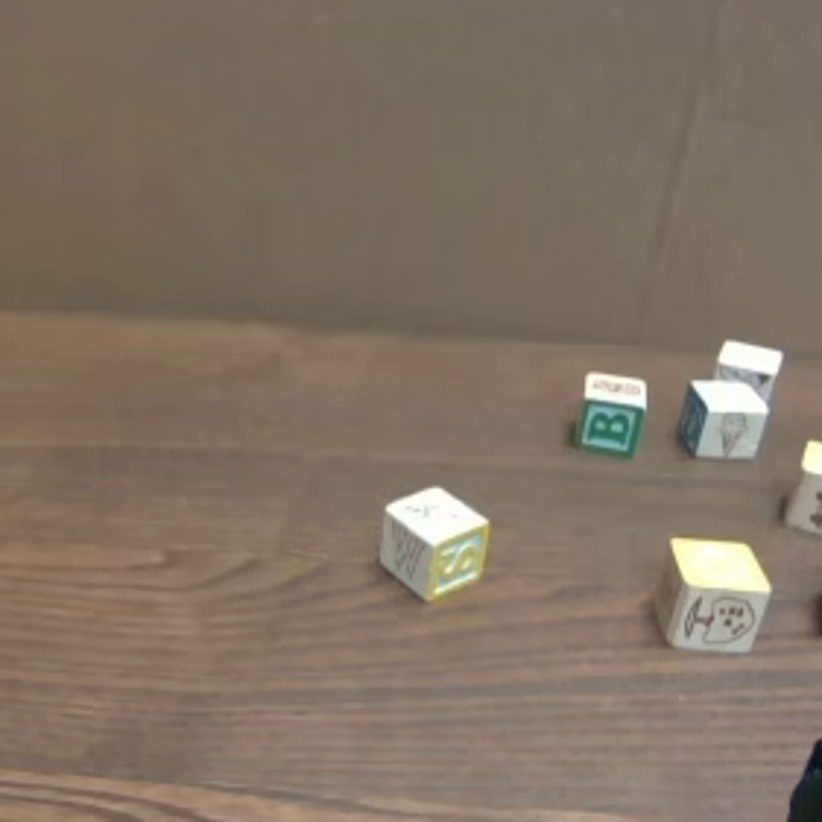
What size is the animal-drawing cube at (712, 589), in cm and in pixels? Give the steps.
Real size ≈ 4.1 cm
Endpoints: (708, 651), (716, 543)
Size in pixels = √((716 - 708)² + (651 - 543)²) = 108 px
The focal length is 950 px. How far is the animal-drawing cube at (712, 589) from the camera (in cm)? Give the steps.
Distance = focal length · real size / size in pixels = 950 · 4.1 / 108 = 36.1 cm
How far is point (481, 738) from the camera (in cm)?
32.0
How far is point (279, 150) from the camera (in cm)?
58.8
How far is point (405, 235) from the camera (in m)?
0.603
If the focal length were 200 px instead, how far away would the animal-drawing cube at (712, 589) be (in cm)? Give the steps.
Distance = focal length · real size / size in pixels = 200 · 4.1 / 108 = 7.6 cm
